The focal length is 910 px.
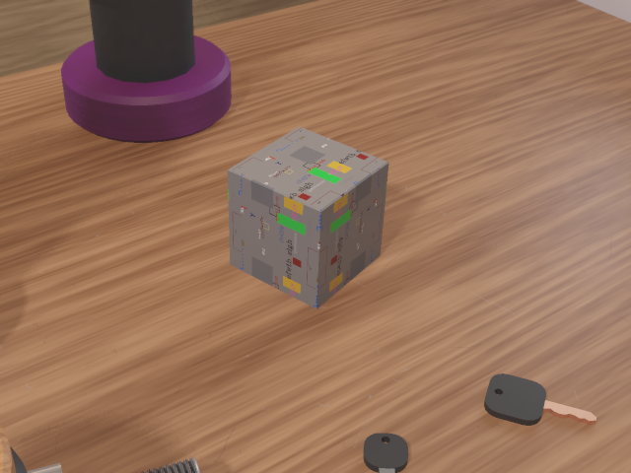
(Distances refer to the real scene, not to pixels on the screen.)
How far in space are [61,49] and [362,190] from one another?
2.004ft

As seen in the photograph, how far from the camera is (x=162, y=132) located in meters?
0.619

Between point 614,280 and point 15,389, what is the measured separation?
1.077 ft

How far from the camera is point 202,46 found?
673 mm

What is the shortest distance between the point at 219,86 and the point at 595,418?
34.4cm

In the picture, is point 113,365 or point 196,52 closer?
point 113,365

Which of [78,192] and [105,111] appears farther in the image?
[105,111]

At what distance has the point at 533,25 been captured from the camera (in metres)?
0.818

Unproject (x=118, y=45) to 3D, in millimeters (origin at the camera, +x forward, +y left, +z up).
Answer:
(608, 132, 128)

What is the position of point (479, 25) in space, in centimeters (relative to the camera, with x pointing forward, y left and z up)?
(81.3, -14.7, 18.9)

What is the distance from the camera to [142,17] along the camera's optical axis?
1.951ft

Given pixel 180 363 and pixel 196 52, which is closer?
pixel 180 363

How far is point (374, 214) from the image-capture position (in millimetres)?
501

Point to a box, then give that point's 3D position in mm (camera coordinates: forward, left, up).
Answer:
(307, 214), at (457, 4, 11)

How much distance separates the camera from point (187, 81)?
2.055 ft

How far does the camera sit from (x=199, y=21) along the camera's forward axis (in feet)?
3.502

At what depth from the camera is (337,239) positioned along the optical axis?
0.477 meters

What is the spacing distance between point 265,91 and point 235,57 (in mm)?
64
